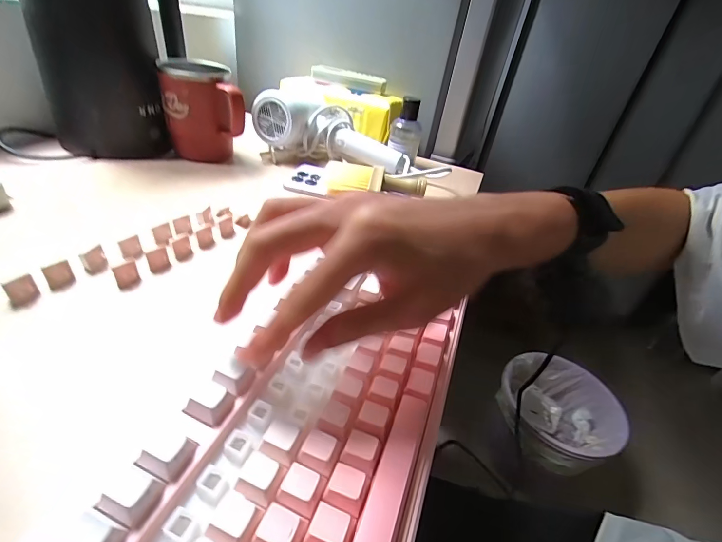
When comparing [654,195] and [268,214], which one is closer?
[268,214]

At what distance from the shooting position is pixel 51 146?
46.4cm

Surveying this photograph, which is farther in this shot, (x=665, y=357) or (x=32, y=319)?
(x=665, y=357)

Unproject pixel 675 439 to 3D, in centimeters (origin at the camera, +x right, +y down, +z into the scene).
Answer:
(99.7, 53.5, 114.7)

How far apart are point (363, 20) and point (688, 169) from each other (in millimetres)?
1334

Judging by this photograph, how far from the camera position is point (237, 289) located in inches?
7.13

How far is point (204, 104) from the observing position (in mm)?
448

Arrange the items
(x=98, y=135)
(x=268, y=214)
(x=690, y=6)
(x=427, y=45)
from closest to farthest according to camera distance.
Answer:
(x=268, y=214) → (x=98, y=135) → (x=427, y=45) → (x=690, y=6)

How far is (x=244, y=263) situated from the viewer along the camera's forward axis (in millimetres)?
174

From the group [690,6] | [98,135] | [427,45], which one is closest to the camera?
[98,135]

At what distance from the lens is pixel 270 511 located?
6.00 inches

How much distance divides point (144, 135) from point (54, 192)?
0.136m

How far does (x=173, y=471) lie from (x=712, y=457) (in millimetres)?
1571

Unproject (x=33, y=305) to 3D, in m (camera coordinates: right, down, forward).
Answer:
(-0.236, 0.025, 0.260)

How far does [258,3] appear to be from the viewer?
742 millimetres

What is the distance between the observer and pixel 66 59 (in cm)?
39.2

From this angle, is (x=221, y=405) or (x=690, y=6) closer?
(x=221, y=405)

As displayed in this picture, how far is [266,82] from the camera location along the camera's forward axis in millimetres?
950

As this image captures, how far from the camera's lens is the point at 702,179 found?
1339 mm

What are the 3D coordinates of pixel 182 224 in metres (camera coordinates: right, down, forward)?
(-0.174, -0.045, 0.352)

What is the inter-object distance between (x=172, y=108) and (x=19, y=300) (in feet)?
0.963

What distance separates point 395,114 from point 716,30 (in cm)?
114.5

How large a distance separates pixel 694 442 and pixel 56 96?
173.5 cm
